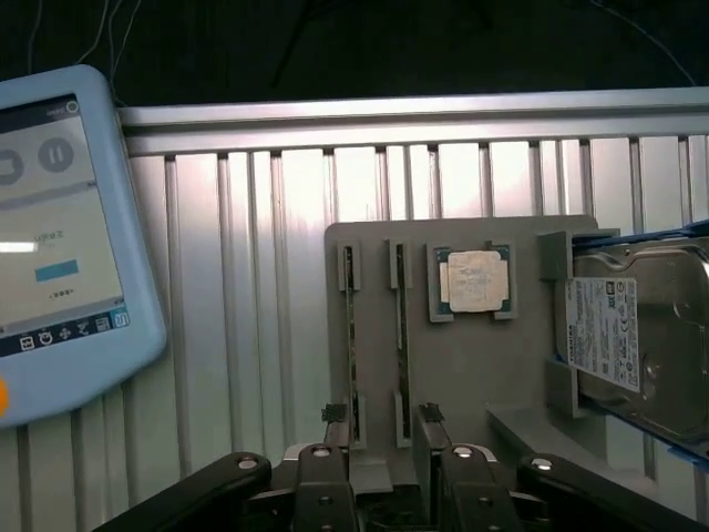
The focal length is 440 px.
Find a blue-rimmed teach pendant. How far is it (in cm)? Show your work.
Pixel: (57, 243)
Edge pixels: (83, 65), (83, 402)
Apparent span = 402 - 65 = 337 px
Real span ≈ 22.8 cm
Distance from the camera = focal length · real span / apparent span = 440 · 22.8 / 337 = 29.8 cm
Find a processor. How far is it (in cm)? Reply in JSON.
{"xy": [474, 278], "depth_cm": 31.2}
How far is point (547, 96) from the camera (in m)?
0.336
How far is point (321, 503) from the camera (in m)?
0.082
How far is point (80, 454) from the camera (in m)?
0.323
